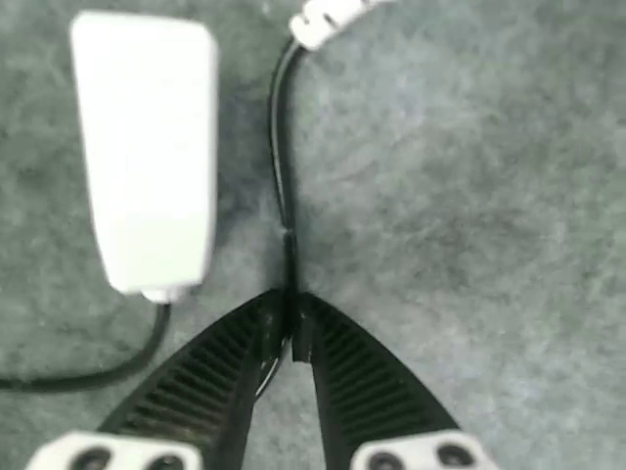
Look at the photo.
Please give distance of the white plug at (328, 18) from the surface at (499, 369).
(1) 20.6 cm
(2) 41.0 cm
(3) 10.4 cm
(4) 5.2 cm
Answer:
(3)
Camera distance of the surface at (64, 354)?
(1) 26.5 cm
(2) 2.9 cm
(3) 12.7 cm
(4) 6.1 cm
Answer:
(3)
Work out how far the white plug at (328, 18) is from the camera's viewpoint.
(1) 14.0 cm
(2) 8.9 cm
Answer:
(2)
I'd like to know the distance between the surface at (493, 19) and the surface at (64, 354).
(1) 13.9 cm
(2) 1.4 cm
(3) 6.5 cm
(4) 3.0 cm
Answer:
(1)
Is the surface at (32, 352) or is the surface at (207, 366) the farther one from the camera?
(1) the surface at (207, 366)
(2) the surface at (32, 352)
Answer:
(2)
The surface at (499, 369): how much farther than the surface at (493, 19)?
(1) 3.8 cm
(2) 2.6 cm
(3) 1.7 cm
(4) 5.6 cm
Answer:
(1)
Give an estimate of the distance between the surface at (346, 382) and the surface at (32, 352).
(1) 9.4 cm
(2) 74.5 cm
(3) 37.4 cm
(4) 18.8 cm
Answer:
(1)
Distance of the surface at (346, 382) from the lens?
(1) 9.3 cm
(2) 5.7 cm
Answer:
(1)
